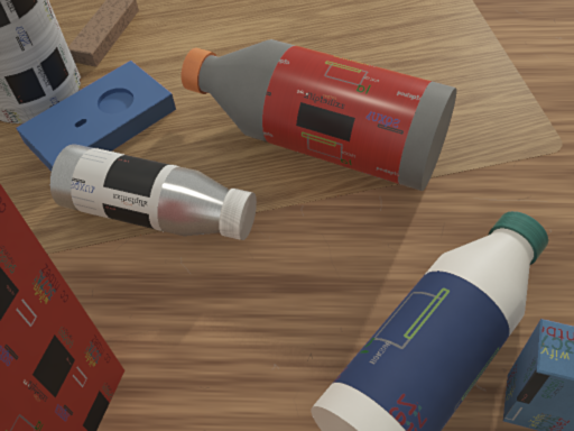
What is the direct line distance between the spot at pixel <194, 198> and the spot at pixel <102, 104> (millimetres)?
140
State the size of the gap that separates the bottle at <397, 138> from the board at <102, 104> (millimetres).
15
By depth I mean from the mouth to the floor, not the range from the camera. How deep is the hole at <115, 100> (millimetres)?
4
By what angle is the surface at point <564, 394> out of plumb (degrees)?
0
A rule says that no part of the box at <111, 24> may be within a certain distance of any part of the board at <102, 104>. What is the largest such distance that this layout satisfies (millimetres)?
31
